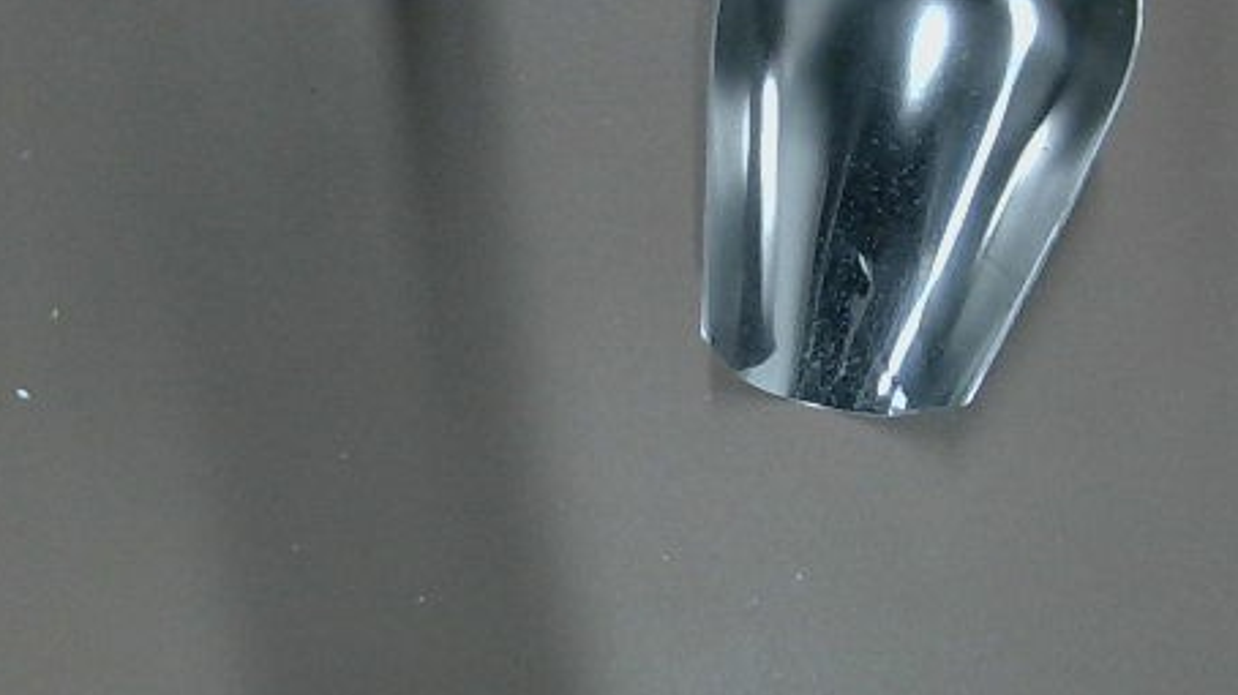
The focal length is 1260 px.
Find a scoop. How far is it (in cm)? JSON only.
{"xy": [917, 132], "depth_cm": 30.6}
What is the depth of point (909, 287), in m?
0.315
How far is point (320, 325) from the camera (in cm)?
33.5
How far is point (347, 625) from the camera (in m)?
0.340
